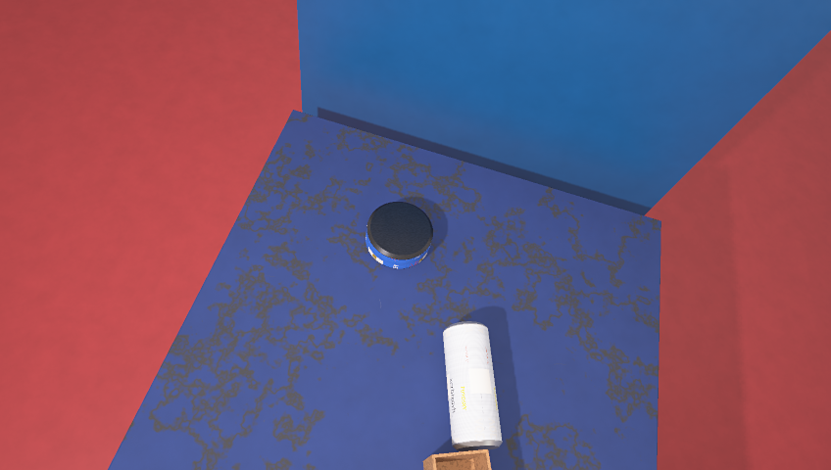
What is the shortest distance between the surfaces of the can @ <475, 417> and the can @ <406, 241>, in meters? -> ~0.096 m
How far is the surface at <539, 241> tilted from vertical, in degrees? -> ~90°
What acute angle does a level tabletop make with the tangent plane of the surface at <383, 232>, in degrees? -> ~0°
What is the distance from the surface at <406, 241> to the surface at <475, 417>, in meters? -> ~0.226 m
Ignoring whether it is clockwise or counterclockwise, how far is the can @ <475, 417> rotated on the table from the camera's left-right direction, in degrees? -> ~87°
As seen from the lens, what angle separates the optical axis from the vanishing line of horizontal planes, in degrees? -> ~60°
